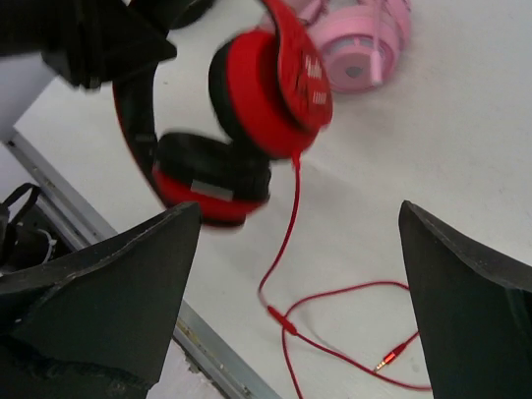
[INFO] jaw tip to the pink headphones distance: 29.3 centimeters.
